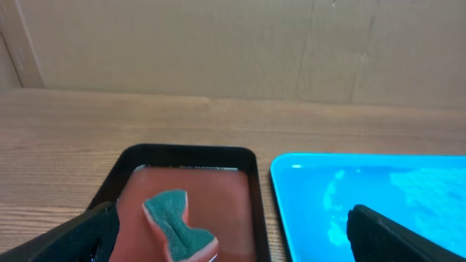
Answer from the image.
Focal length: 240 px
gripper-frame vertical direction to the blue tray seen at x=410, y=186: Down.
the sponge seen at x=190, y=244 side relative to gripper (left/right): Left.
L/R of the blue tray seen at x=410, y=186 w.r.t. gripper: Right.
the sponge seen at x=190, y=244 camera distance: 8.9 inches.
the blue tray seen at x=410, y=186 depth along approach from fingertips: 8.3 inches.
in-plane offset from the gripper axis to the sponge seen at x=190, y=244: Left by 1.6 inches; down by 4.9 inches.
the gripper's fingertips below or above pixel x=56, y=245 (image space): Above.
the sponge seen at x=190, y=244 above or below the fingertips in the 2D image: Below.
